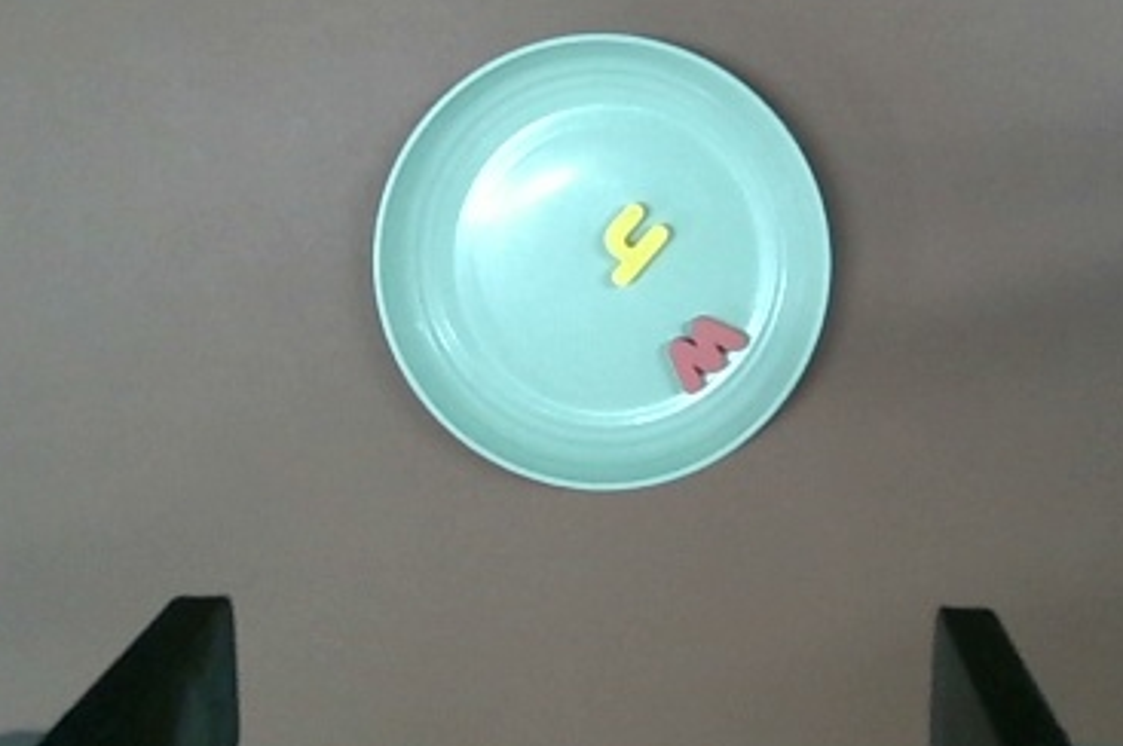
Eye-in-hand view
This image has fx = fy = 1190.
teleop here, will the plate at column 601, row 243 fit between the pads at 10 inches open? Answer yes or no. yes
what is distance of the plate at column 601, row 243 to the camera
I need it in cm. 53.3 centimetres
